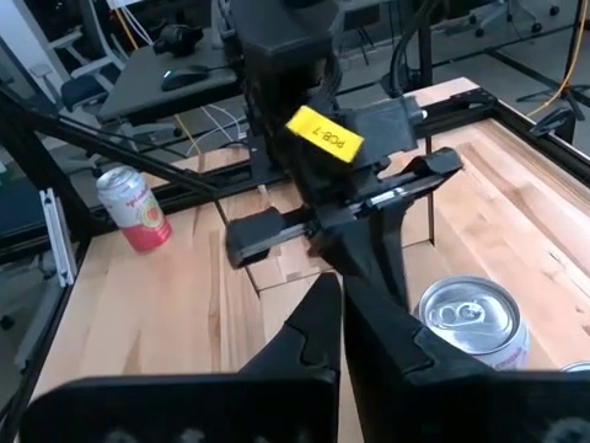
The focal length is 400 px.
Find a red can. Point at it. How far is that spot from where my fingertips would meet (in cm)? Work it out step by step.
Where the fingertips would meet: at (350, 289), depth: about 10.9 cm
Red can: at (134, 206), depth: about 56.1 cm
Forward = object depth - fingertip depth = 56.1 - 10.9 = 45.2 cm
Right of the fingertips: about -26.1 cm
Down from the fingertips: about -4.0 cm
Distance = sqrt(forward^2 + right^2 + down^2) = sqrt(45.2^2 + (-26.1)^2 + (-4.0)^2) = 52.3 cm
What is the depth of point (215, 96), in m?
1.009
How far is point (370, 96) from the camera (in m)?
2.823
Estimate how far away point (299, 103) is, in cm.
25.4
